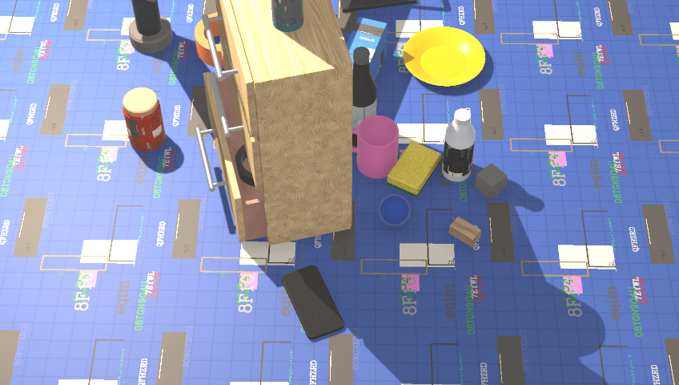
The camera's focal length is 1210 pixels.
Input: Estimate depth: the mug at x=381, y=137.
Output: 7.7 ft
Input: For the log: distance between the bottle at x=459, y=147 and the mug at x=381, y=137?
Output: 0.6 ft
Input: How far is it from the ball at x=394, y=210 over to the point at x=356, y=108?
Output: 0.7 ft
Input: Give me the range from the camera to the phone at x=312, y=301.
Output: 7.0 ft
